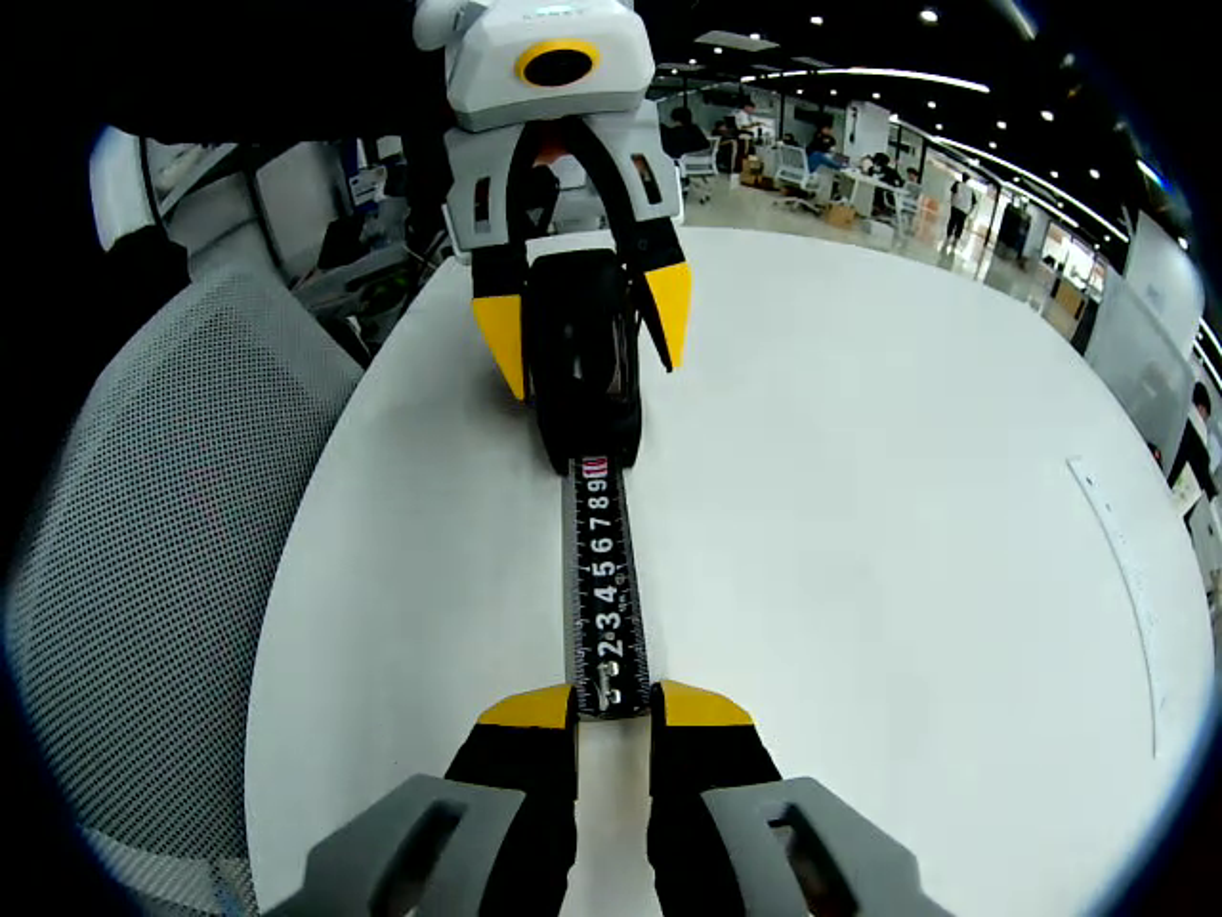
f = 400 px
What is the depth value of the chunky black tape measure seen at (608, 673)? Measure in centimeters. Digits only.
12.0
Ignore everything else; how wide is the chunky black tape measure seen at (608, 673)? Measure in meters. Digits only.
0.023
